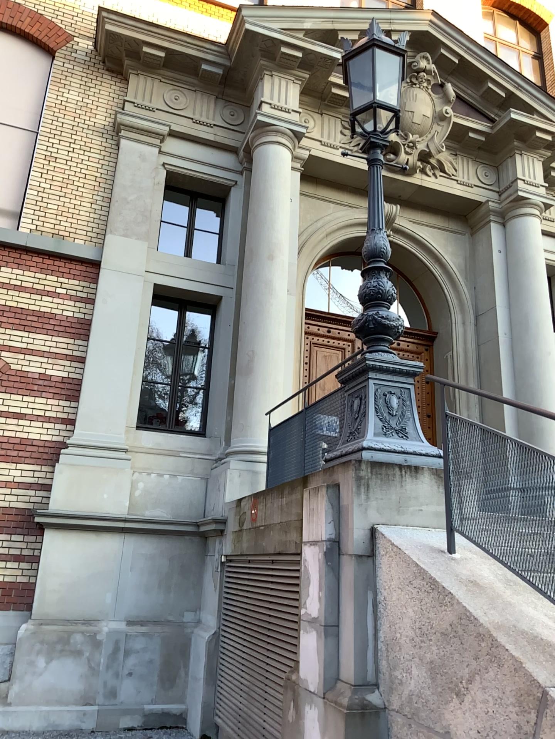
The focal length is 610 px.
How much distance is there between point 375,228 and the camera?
4738 millimetres

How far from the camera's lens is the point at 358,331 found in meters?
4.55

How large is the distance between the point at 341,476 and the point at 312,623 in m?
0.87

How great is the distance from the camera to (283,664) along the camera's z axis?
4.43 meters

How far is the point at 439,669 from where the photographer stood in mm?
2840

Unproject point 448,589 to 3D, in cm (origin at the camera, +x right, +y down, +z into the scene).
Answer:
(81, 107, 289)

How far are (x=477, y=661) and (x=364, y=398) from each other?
1.90 metres

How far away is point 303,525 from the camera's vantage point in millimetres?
3906

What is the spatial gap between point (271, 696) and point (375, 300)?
3.01 meters

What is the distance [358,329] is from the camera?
14.9 ft

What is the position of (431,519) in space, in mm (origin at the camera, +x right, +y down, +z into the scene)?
(924, 947, 3668)

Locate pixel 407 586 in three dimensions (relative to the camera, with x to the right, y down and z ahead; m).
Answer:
(0.69, 1.18, 3.21)

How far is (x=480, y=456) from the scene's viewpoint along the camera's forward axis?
10.8 ft

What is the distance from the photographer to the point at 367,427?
13.4 feet

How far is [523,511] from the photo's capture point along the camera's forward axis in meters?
2.92
